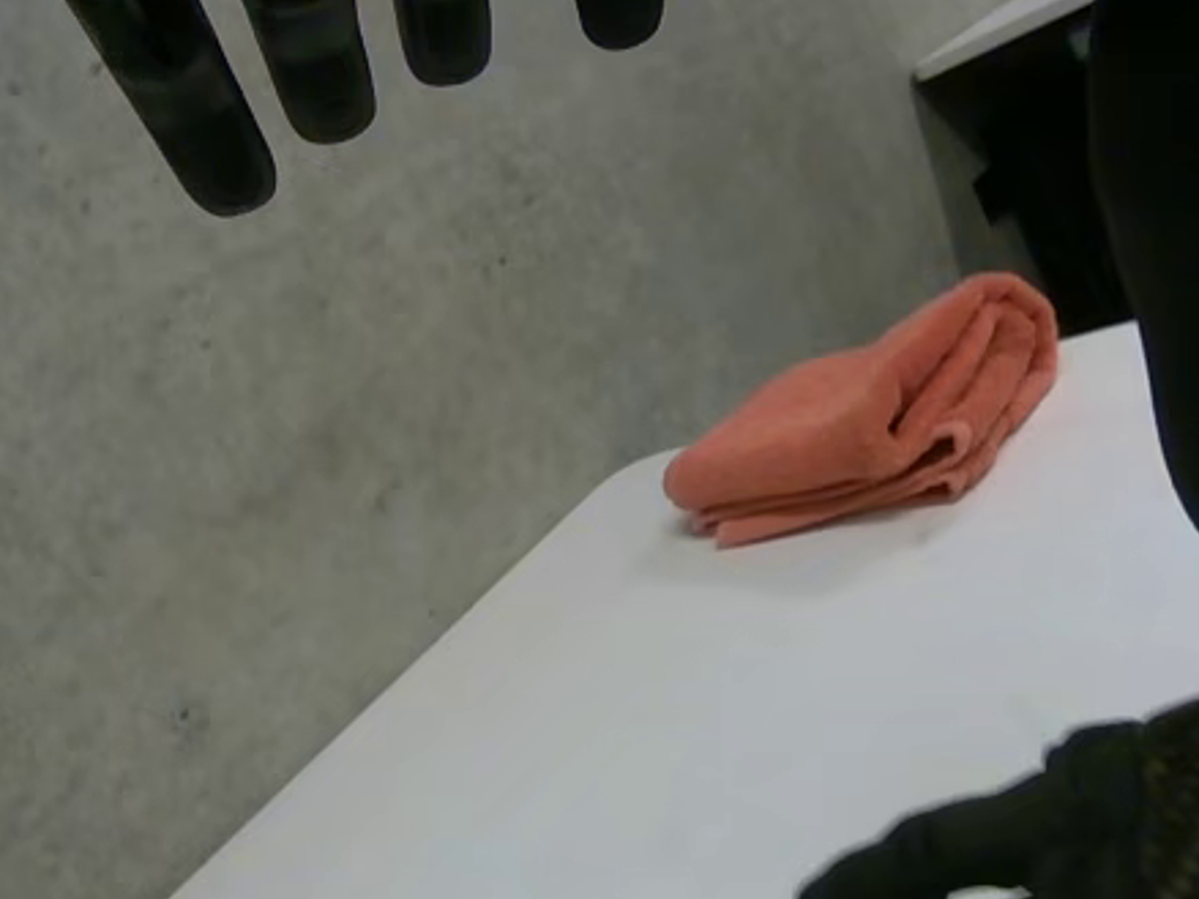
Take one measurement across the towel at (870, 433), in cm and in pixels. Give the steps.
Physical span ≈ 24.7 cm
Opposite edges: (694, 522), (1056, 341)
Apparent span = sqrt((1056 - 694)^2 + (522 - 341)^2) = 405 px
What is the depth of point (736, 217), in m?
1.206
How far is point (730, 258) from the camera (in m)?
1.181
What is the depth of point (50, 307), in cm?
63.0
